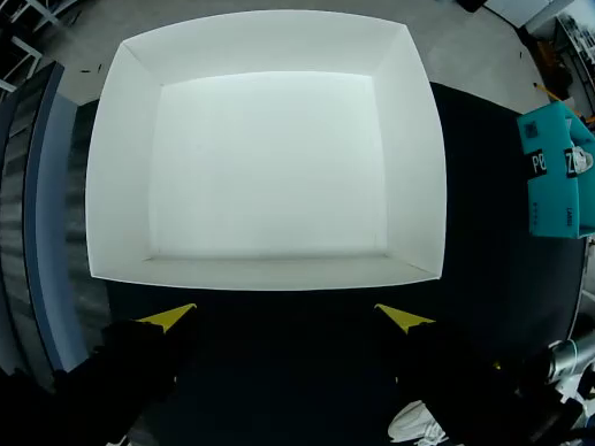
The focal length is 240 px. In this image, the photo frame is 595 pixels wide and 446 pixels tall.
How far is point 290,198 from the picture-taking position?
0.344m

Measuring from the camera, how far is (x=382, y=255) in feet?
1.140

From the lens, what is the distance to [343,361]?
0.355 m

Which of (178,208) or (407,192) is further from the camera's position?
(178,208)

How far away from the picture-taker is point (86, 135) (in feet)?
1.048

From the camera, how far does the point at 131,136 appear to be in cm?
26.9

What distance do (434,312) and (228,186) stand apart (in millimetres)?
405

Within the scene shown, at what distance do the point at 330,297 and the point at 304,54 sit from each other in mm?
365

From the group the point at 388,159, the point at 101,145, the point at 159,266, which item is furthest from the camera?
the point at 388,159

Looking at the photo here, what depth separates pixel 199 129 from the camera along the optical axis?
1.095ft

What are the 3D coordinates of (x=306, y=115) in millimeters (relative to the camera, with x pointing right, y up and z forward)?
(15, 162, 342)

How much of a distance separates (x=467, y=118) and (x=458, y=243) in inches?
9.64

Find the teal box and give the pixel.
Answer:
(559, 183)

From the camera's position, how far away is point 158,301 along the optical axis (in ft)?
1.106

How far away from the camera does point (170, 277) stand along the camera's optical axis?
228 millimetres

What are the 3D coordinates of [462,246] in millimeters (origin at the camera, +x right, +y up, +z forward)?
(296, -44, 364)

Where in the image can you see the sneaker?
(420,430)

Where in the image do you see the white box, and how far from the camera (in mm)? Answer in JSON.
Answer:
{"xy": [266, 276], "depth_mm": 247}

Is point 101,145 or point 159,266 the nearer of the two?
point 101,145

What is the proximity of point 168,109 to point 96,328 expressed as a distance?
45.0 centimetres
